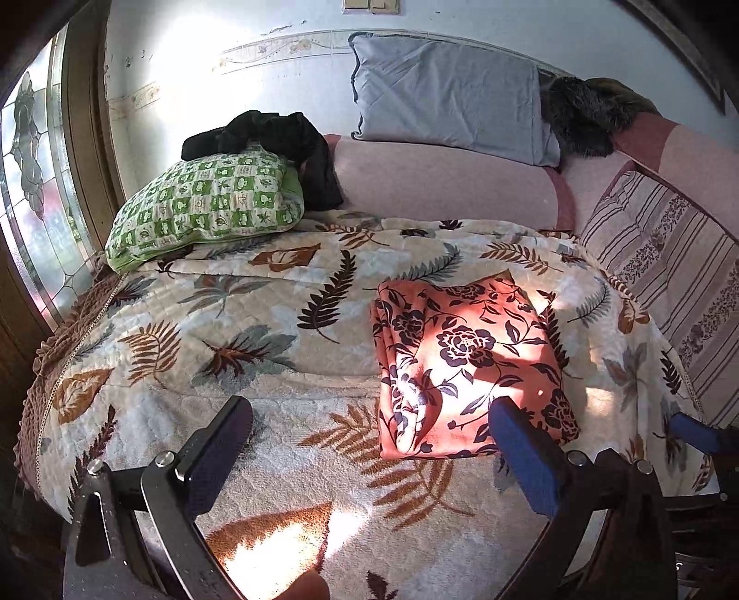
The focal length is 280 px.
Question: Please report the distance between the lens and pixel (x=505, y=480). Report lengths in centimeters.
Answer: 24 centimeters

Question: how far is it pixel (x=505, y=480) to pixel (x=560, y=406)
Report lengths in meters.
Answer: 0.11 meters

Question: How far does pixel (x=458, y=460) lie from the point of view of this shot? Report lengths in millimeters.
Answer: 264 millimeters

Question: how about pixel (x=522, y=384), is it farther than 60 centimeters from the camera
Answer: nope

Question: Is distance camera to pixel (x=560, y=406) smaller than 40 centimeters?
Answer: yep

